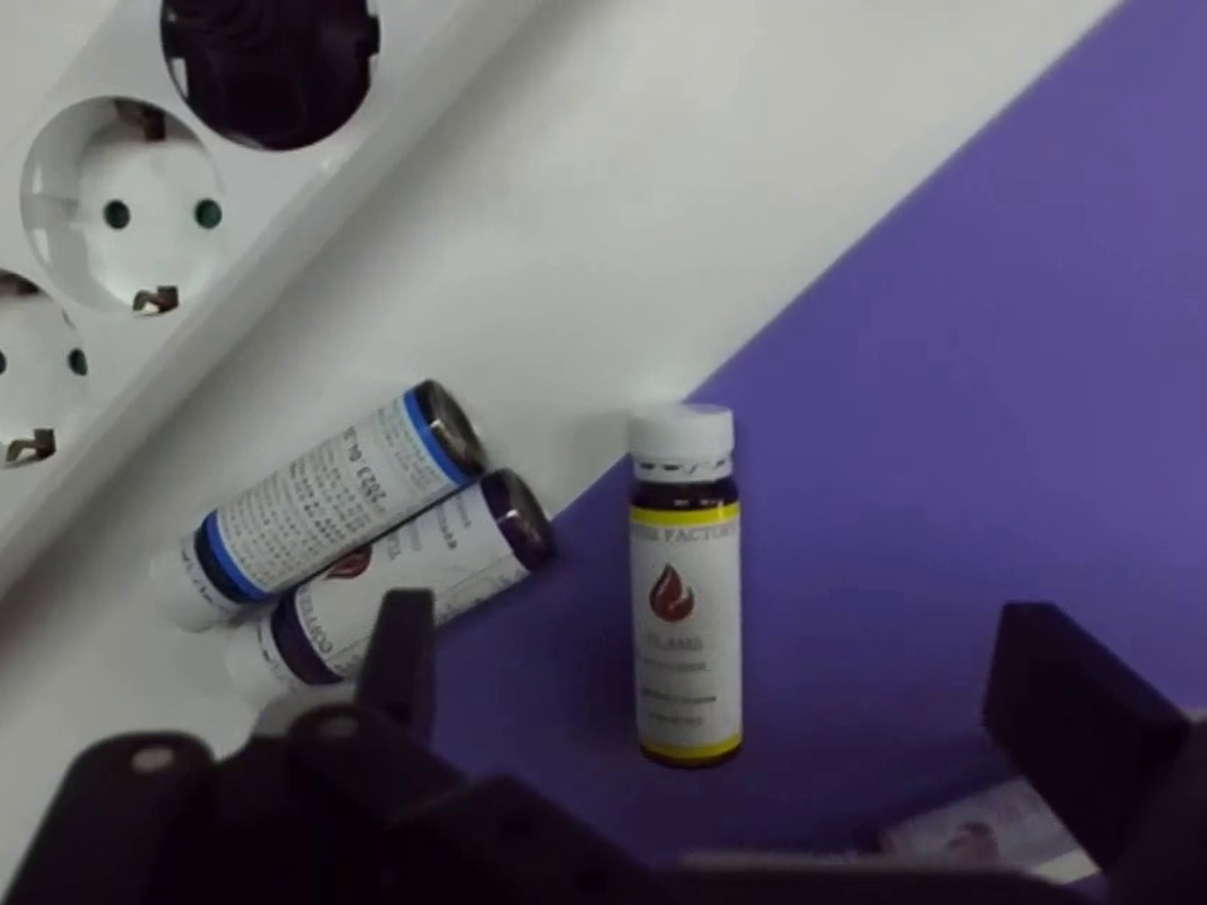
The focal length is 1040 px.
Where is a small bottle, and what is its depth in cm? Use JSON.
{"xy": [684, 491], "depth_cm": 21.4}
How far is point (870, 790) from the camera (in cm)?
25.3
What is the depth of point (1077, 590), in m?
0.237
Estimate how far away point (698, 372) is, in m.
0.232
